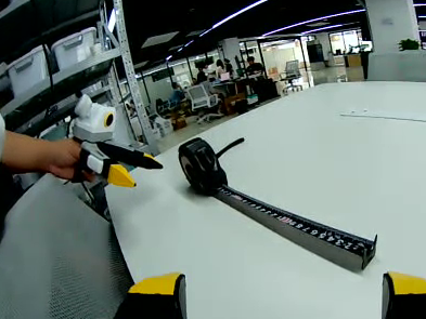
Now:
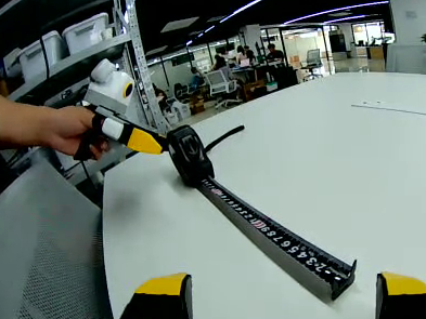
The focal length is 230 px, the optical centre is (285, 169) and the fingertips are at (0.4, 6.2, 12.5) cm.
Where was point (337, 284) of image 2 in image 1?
[366, 255]
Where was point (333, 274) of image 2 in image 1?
[360, 248]
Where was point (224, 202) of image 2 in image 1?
[246, 205]
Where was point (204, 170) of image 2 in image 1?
[219, 179]
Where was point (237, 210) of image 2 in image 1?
[262, 211]
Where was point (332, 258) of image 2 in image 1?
[356, 238]
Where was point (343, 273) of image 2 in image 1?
[367, 246]
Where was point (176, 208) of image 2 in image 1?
[192, 214]
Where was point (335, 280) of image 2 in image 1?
[364, 252]
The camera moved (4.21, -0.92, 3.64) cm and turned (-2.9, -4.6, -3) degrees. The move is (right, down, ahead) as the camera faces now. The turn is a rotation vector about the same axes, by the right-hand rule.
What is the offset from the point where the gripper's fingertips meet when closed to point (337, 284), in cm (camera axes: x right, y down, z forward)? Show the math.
In image 1: (366, 255)
Lens distortion: large, but it has little effect on this depth
Without the rotation = (366, 255) rotated by (2.9, 4.6, 3) degrees = (381, 249)
Parallax in x = 381 - 337 = 44 px
Pixels from centre = 381 - 285 = 96 px
Depth = (focal length * move right - pixels from centre * move ahead) / parallax = (230 * 4.21 - 96 * 3.64) / 44 = (968.3 - 349.44) / 44 = 618.86 / 44 = 14.1 cm
Right of the camera ≈ 3.6 cm
Down from the camera ≈ 8.0 cm
From the fingertips = (right, down, depth) - fingertips = (3.6, 8.0, 14.1) - (0.4, 6.2, 12.5) = (3.2, 1.8, 1.6) cm
Between the fingers? no
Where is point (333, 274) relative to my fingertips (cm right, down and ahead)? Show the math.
In image 1: (360, 248)
Lens distortion: too large to triangulate
Depth ≈ 14.4 cm
Right of the camera ≈ 3.3 cm
Down from the camera ≈ 7.3 cm
From the fingertips = (right, down, depth) - fingertips = (3.3, 7.3, 14.4) - (0.4, 6.2, 12.5) = (2.9, 1.1, 1.9) cm
Between the fingers? no
